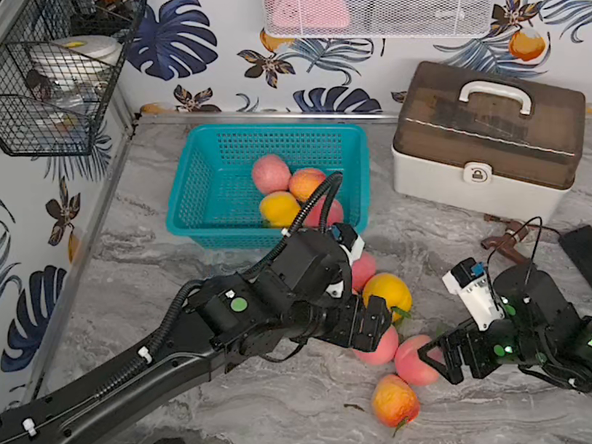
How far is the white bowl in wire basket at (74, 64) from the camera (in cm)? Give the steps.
Real size ~ 11.7 cm
Endpoints: (35, 64), (113, 64)
Apparent size = 113 - 35 = 78 px
Focal length ~ 540 px
Depth = focal length * real size / apparent size = 540 * 11.7 / 78 = 81.0 cm
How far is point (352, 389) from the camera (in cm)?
86.6
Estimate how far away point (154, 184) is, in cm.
113.5
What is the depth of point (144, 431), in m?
0.827
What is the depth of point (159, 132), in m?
1.219
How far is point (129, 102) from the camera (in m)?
1.242
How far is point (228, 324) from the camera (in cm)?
51.5
